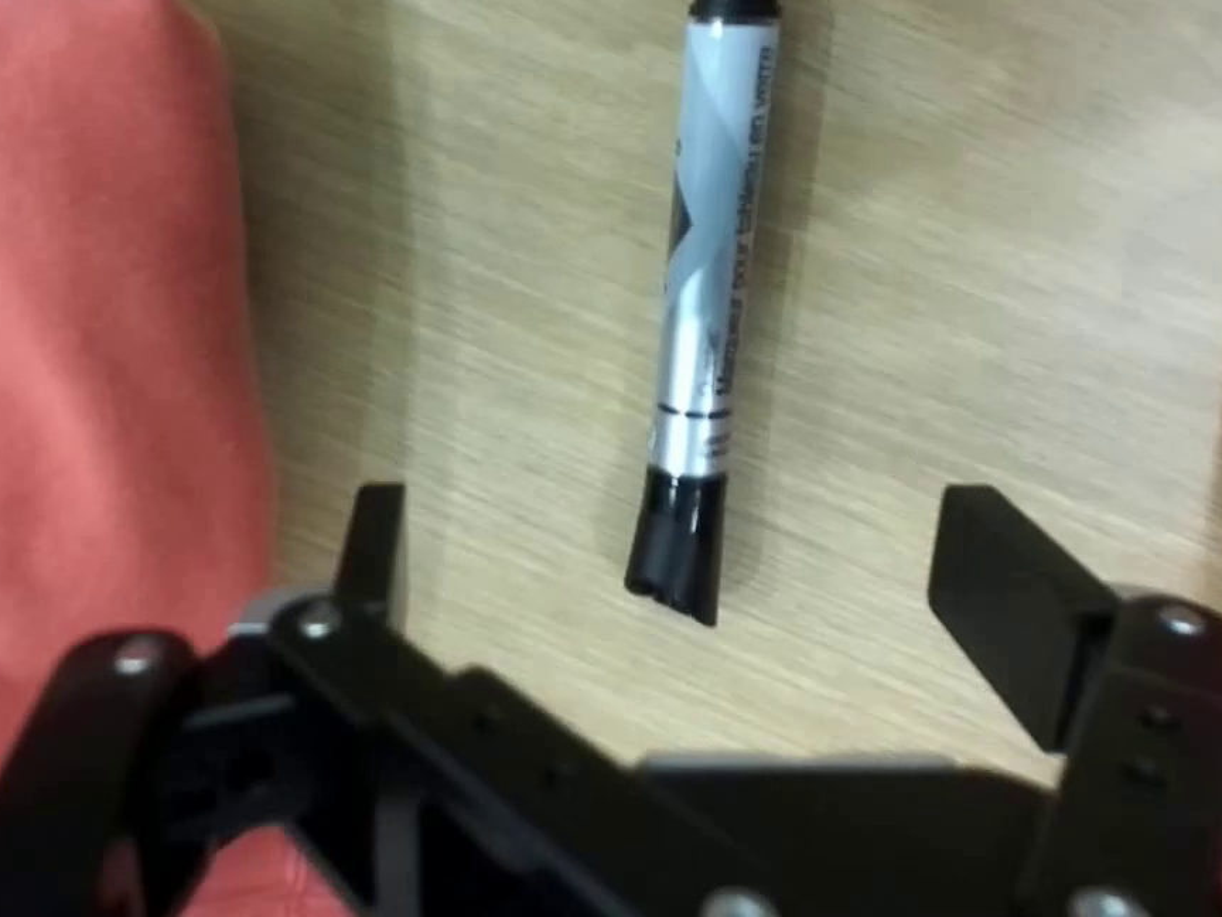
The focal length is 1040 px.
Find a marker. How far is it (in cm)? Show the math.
Position in the image: (707, 254)
Edge pixels: (668, 276), (742, 284)
Apparent size = √((742 − 668)² + (284 − 276)²) = 74 px
Physical size ≈ 1.4 cm
Distance from the camera = focal length × physical size ÷ apparent size = 1040 × 1.4 ÷ 74 = 19.7 cm
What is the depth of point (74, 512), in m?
0.190
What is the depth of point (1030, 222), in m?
0.194
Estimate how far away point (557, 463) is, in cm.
22.7
